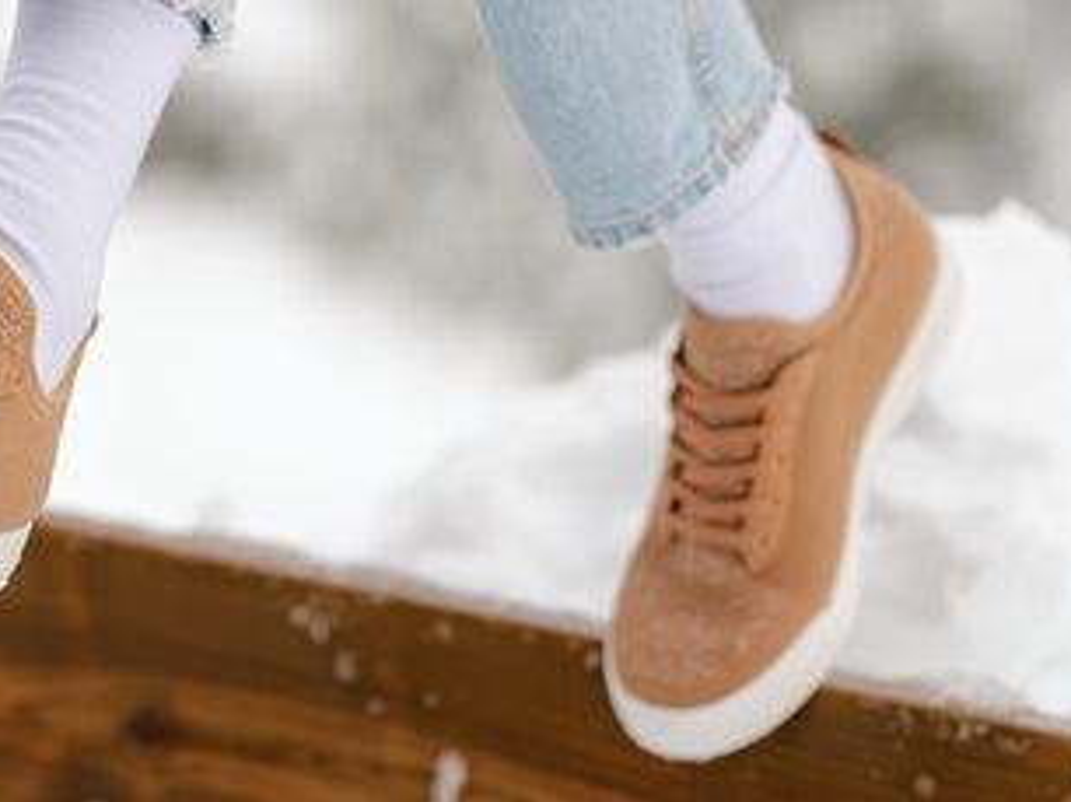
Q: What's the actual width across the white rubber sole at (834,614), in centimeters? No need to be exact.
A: 10 centimeters.
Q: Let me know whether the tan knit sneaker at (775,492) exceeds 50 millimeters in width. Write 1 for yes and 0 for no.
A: 1
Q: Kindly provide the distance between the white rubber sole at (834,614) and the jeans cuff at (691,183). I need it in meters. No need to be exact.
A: 0.20 meters.
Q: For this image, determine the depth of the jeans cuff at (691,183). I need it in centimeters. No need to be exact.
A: 88 centimeters.
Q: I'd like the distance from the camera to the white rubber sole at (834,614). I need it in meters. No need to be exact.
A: 0.94 meters.
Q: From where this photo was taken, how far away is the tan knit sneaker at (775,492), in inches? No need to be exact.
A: 37 inches.
